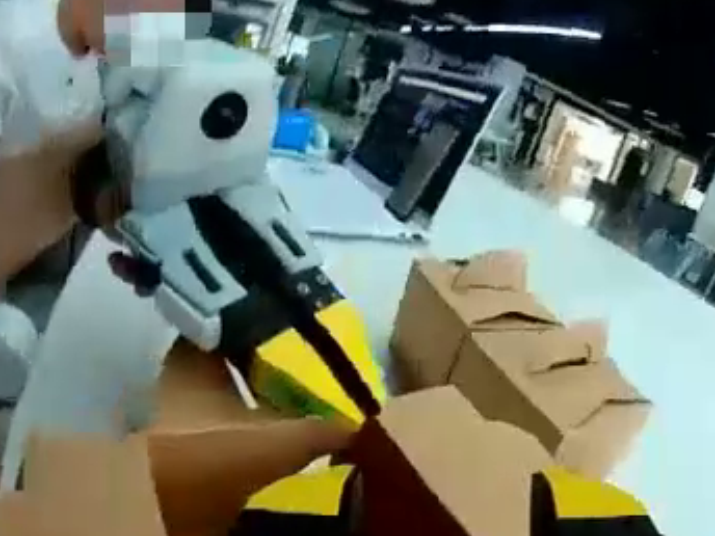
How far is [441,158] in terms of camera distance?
2.073ft

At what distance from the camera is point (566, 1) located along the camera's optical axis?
3480 millimetres

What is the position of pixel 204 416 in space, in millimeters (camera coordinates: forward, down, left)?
(154, 55, 60)

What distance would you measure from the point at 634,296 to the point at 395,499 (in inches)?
28.65

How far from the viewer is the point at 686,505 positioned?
234mm

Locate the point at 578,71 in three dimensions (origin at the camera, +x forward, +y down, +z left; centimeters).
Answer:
(435.8, -238.5, -253.3)

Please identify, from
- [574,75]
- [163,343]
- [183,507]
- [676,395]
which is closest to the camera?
[183,507]

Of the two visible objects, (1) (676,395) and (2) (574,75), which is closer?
(1) (676,395)

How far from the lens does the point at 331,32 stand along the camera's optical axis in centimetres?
521.4

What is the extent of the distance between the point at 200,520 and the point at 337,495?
0.12 metres

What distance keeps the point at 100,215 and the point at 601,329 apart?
11.68 inches

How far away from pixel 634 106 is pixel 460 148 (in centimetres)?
490.9

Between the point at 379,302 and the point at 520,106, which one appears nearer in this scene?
the point at 379,302

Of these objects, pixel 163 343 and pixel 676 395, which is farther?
pixel 676 395

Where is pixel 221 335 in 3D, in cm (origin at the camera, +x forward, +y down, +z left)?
(16.6, 2.6, 5.4)

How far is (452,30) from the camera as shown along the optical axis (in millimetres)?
4873

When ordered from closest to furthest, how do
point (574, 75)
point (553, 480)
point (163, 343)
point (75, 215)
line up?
point (553, 480) < point (75, 215) < point (163, 343) < point (574, 75)

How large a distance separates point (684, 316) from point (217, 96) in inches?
33.46

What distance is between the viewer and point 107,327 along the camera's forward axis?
0.989ft

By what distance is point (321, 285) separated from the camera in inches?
7.82

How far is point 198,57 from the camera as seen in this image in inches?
6.26

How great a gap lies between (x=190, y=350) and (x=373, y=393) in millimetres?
84

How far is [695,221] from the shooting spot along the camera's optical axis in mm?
3849
